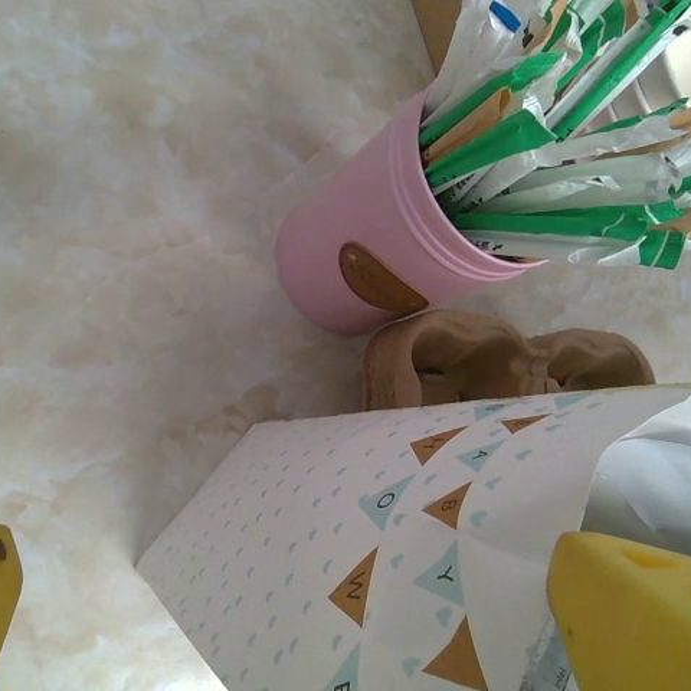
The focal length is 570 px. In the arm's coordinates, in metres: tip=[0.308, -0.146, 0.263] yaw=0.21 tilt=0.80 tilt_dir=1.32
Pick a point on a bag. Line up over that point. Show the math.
Bag: pixel (376, 576)
Where the gripper would land: (96, 509)
Offset right in the picture: about 0.048 m
Offset up in the picture: about -0.011 m
Picture right, in the arm's axes = (cos(yaw), sin(yaw)) = (cos(0.21), sin(0.21)) = (0.978, 0.208)
Picture up, in the arm's axes = (-sin(yaw), cos(yaw)) = (-0.208, 0.978)
Move = offset right * picture right + offset up * picture up = 0.048 * (0.978, 0.208) + (-0.011) * (-0.208, 0.978) = (0.049, -0.001) m
Goal = tip + move = (0.308, -0.146) + (0.049, -0.001) = (0.357, -0.147) m
Length of the move = sqrt(0.049^2 + (-0.001)^2) = 0.049 m
Lined up before the move (within 0.02 m)? 0.049 >= 0.02, so no
